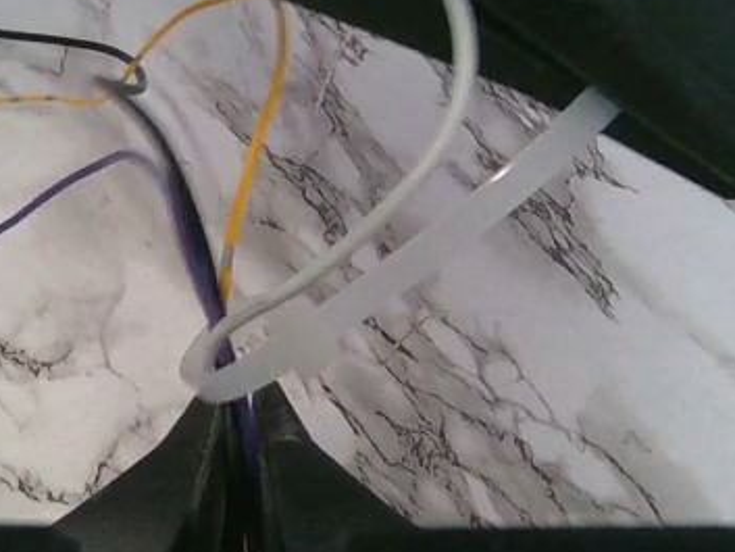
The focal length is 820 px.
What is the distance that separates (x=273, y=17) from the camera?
295 mm

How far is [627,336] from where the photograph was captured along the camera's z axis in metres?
0.273

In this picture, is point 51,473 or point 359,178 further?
point 359,178

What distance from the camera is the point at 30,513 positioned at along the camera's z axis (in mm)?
183

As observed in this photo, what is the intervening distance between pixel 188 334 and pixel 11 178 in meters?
0.070

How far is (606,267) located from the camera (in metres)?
0.286

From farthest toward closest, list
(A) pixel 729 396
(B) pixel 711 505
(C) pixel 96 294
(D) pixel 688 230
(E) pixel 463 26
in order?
(D) pixel 688 230 → (A) pixel 729 396 → (B) pixel 711 505 → (C) pixel 96 294 → (E) pixel 463 26

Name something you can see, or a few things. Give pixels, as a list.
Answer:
- white zip tie [305, 321]
- wires [190, 248]

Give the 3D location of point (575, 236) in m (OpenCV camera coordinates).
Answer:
(0.069, -0.013, 0.288)

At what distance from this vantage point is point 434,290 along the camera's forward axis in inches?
10.09

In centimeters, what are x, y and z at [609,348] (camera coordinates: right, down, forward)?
(7.5, 2.3, 26.8)

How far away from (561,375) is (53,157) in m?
0.166

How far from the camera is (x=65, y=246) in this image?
0.221 meters

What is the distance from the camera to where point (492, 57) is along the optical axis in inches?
3.61

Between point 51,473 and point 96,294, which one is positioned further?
point 96,294

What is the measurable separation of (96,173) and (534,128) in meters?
0.158

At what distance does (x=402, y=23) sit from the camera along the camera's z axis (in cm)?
9.2

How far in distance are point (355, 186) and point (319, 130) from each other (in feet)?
0.079
